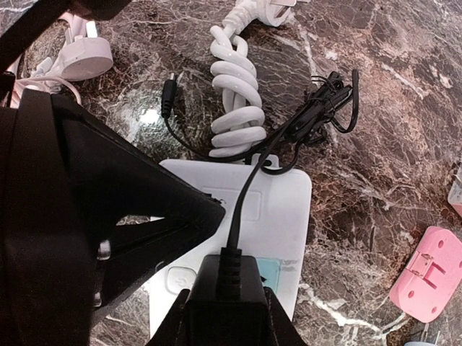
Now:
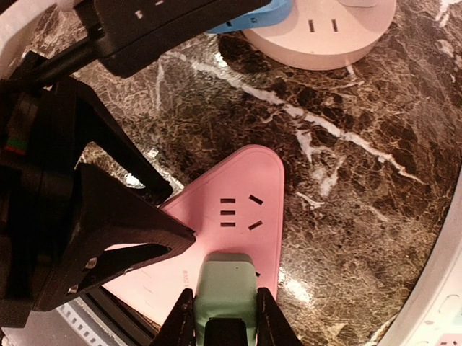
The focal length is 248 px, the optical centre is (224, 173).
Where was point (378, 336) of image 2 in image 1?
out of view
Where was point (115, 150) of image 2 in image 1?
moved
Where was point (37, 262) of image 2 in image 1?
on the gripper
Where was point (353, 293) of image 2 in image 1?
out of view
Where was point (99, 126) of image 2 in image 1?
moved
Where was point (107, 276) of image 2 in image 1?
on the gripper
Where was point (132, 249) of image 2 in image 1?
on the gripper
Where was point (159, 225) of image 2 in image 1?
on the gripper
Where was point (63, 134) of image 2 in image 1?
on the gripper
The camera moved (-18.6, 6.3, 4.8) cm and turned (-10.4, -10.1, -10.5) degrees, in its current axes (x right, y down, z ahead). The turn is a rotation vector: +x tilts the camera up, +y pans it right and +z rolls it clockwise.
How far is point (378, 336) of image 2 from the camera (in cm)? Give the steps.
Match in image 1: out of view, so can't triangulate
Depth by eye ≈ 14.4 cm
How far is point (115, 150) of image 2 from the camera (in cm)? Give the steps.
Match in image 1: it moved, so can't triangulate
Depth by eye ≈ 10.5 cm
